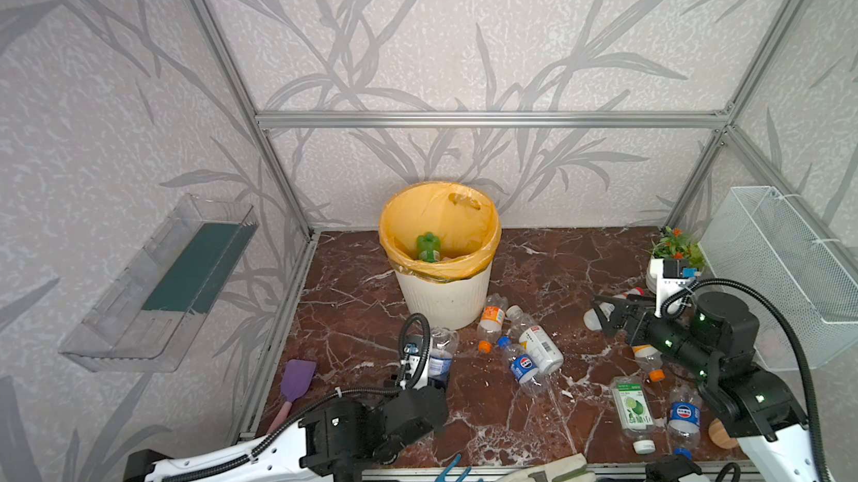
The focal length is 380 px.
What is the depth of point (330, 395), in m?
0.52
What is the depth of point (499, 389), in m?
0.90
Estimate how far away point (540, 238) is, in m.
1.22
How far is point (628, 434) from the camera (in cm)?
82.8
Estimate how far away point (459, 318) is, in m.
0.97
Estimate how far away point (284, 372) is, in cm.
91.1
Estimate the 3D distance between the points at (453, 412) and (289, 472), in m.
0.47
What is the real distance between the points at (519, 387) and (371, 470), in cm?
36.5
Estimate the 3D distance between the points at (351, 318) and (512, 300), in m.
0.44
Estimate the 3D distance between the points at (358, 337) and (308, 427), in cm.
52.4
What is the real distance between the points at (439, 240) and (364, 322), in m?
0.30
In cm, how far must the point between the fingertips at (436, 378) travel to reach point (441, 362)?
6.3
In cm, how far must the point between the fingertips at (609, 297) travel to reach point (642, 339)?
10.4
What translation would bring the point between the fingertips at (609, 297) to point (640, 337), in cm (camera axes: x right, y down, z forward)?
1.7, 5.5, -8.8
